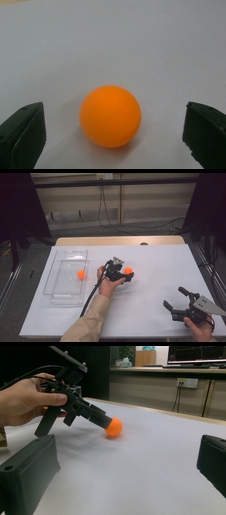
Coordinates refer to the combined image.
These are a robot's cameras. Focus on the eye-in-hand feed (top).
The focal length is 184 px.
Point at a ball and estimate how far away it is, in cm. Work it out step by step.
Pixel: (110, 116)
Opposite edges: (110, 85), (110, 148)
Span in the image = 148 - 85 = 63 px
Physical span ≈ 3.9 cm
Distance = focal length × physical span / span in the image = 184 × 3.9 / 63 = 11.4 cm
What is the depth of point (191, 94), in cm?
17.3
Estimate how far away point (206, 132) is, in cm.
7.6
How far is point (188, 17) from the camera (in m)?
0.269
